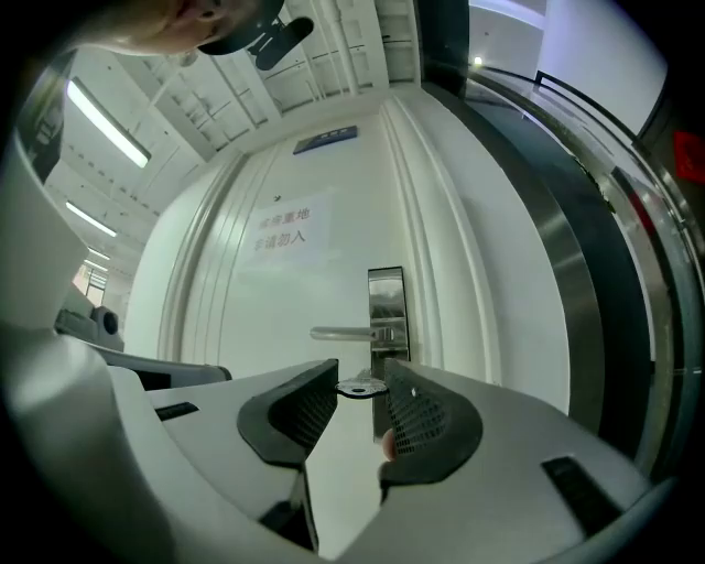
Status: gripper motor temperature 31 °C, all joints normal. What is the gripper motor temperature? The gripper motor temperature is 31 °C.
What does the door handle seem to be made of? The door handle seems to be made of metal.
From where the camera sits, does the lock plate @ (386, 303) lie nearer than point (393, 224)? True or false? true
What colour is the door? The door is white.
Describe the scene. A gripper with dark, textured pads holds a small flat object in front of a closed door with a lever handle. A paper notice and a small sign are on the door, and part of a person's face shows at the top. Strip lights hang from the ceiling on the left, and a railing runs along the right.
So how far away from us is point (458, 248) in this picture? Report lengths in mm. ~246 mm
